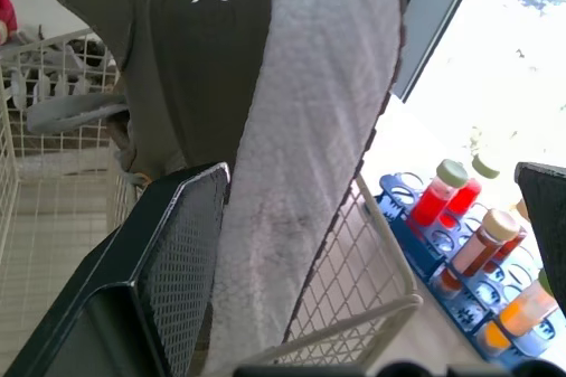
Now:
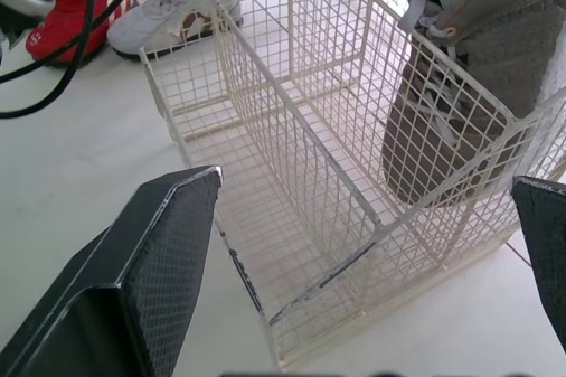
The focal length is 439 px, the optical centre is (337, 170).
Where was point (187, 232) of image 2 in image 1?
on the gripper
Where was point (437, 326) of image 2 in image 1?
out of view
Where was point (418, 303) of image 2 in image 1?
out of view
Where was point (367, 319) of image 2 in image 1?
out of view
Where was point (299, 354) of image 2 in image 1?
out of view
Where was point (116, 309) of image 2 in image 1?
on the gripper
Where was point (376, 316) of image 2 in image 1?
out of view
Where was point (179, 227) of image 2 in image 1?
on the gripper
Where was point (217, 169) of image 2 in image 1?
moved
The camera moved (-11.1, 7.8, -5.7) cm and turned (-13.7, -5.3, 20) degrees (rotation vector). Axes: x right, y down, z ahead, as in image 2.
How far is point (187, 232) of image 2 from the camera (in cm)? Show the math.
In image 1: it moves with the camera, so can't triangulate
Estimated depth ≈ 8.1 cm
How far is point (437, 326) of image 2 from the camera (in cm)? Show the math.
In image 1: out of view, so can't triangulate
Estimated depth ≈ 32.1 cm
